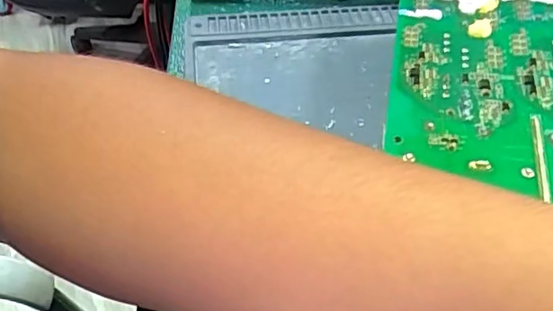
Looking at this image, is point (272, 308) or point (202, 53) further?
point (202, 53)

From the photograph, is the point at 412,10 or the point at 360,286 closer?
the point at 360,286

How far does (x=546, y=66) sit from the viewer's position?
25.5 cm

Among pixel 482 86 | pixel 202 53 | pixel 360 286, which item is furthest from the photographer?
pixel 202 53

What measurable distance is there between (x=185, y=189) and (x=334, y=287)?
5.3cm

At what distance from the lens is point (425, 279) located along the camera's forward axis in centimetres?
13.0

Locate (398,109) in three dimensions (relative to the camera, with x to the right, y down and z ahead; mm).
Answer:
(53, -20, 244)

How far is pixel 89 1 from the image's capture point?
1.04 meters

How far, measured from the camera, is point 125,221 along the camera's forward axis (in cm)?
17.4

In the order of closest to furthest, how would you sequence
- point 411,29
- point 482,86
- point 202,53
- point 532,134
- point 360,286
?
point 360,286, point 532,134, point 482,86, point 411,29, point 202,53

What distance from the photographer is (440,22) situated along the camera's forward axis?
0.922 feet

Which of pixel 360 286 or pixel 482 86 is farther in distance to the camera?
pixel 482 86

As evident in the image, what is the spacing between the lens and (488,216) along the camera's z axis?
0.419 ft

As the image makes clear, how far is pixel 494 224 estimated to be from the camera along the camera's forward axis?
0.413 feet

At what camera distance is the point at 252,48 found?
13.19 inches

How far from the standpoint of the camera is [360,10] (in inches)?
14.28

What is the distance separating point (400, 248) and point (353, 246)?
0.039ft

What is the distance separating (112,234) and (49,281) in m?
0.34

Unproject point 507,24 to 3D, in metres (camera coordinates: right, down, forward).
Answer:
(0.113, -0.064, 0.278)

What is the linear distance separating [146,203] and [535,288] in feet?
0.36

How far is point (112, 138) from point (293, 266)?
0.253ft

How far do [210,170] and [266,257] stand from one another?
3.2cm

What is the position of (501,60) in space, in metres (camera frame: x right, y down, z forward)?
(0.103, -0.043, 0.259)
